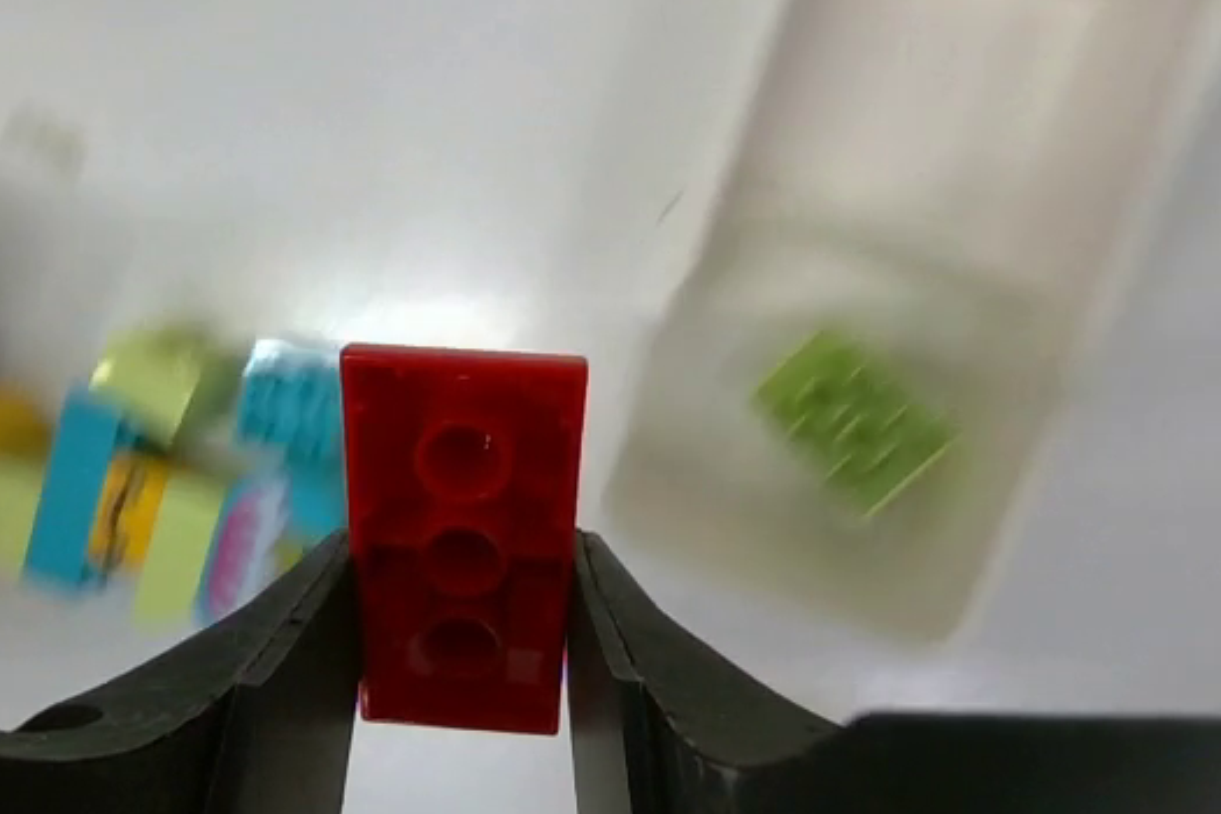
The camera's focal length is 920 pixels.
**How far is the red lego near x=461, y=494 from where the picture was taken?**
12.4 cm

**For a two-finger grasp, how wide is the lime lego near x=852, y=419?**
4.7 cm

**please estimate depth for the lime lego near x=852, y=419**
24.4 cm

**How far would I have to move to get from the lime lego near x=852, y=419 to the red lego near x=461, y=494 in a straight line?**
15.6 cm

